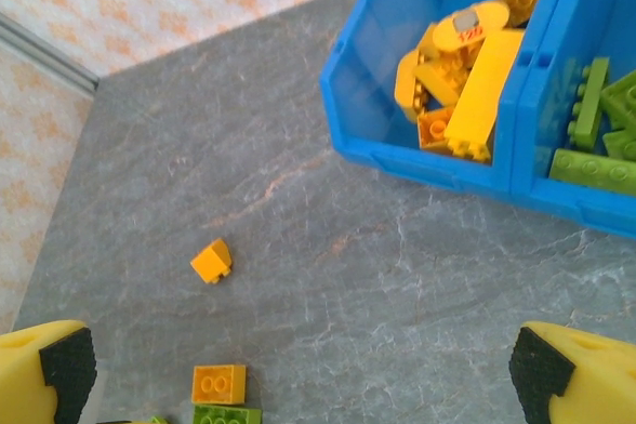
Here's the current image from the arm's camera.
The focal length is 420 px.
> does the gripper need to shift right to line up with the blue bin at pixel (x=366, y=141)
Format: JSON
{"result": true}
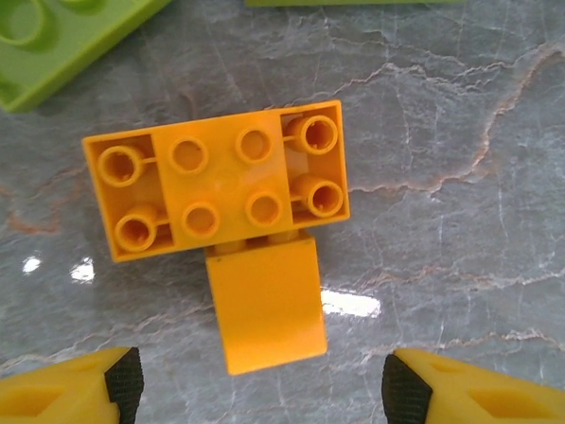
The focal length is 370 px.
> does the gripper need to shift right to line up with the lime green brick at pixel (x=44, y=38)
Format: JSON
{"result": false}
